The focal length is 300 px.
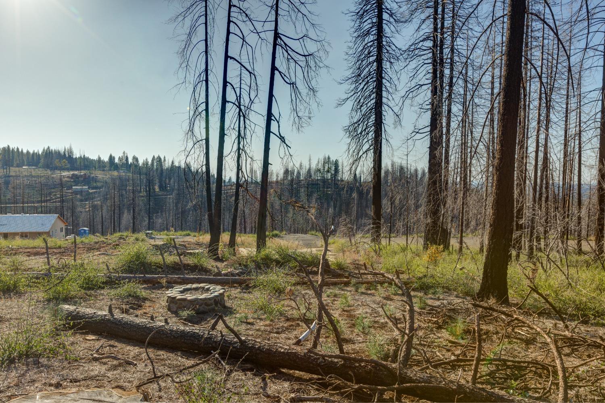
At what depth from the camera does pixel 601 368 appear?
2590 millimetres

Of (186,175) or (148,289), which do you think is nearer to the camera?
(148,289)

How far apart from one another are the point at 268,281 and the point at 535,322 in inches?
182

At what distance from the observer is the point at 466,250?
11.1 meters

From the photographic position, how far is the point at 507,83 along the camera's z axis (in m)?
5.24

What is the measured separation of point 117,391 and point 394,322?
8.22 feet

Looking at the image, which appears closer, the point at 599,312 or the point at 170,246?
the point at 599,312

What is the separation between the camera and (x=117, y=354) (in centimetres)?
351

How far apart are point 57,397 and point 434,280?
6.91 meters

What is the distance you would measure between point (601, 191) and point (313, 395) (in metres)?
9.18

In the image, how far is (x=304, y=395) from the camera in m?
2.66

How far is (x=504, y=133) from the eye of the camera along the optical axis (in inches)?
204

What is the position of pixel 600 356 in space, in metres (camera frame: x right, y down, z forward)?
(2.86, 1.48, 2.91)

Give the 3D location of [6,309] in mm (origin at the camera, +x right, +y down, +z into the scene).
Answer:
(-4811, 1761, 4930)

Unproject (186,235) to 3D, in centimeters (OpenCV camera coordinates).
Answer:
(-1059, 314, 2759)

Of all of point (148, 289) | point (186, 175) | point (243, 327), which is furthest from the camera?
point (186, 175)

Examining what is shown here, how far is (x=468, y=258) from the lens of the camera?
8742 millimetres

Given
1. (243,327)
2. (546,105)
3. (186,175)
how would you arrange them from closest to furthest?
(243,327), (546,105), (186,175)

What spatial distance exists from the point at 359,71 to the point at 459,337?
421 inches

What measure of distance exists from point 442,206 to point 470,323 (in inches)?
105

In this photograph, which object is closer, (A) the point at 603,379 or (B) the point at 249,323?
(A) the point at 603,379

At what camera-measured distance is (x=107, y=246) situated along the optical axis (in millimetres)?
14852

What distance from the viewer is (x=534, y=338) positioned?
358 centimetres
